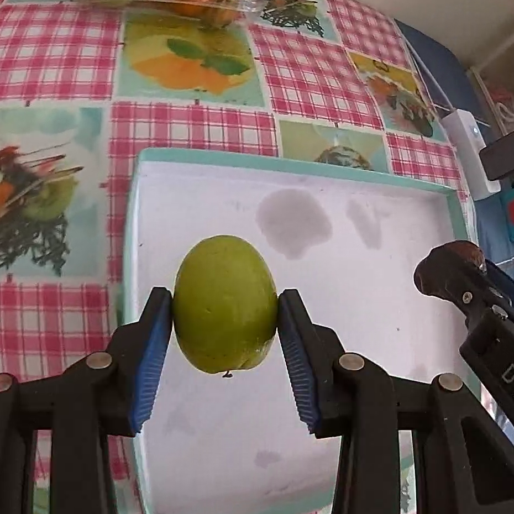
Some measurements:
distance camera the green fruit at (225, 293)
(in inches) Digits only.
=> 4.0
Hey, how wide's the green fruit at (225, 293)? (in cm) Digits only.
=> 3.4
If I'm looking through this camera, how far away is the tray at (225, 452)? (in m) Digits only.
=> 0.166
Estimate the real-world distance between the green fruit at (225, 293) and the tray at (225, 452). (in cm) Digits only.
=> 13.8
